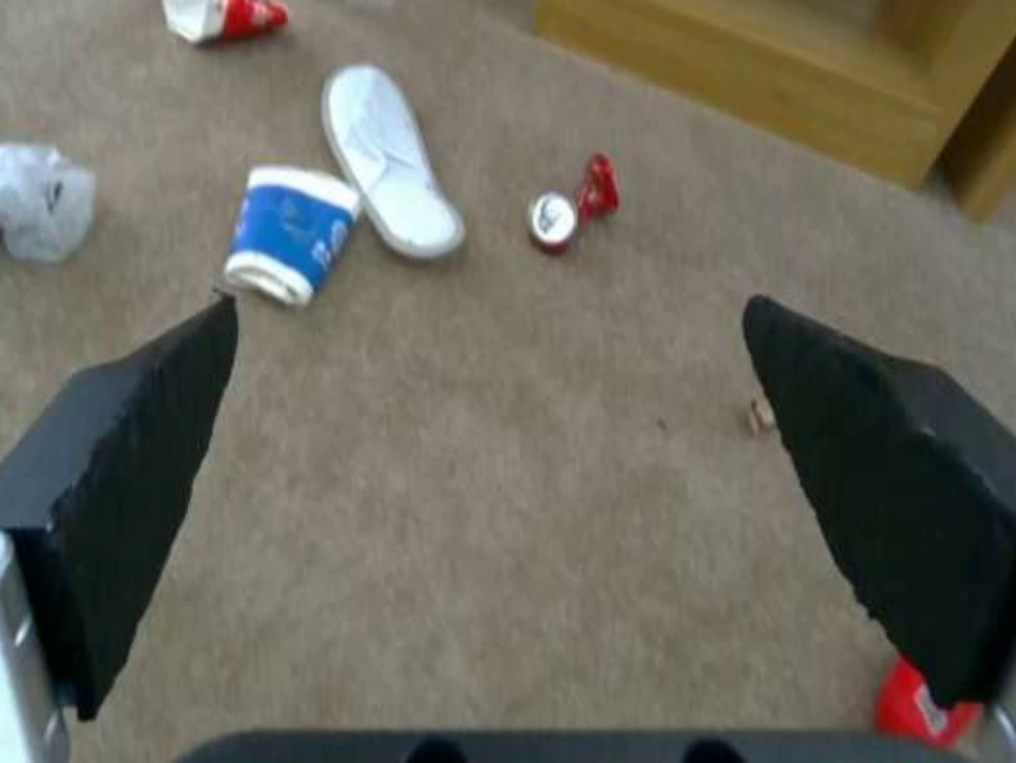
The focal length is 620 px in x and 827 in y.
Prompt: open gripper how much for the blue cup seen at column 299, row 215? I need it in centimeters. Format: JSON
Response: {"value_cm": 9.9}

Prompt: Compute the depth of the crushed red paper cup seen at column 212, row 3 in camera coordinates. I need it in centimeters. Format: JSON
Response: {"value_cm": 73.8}

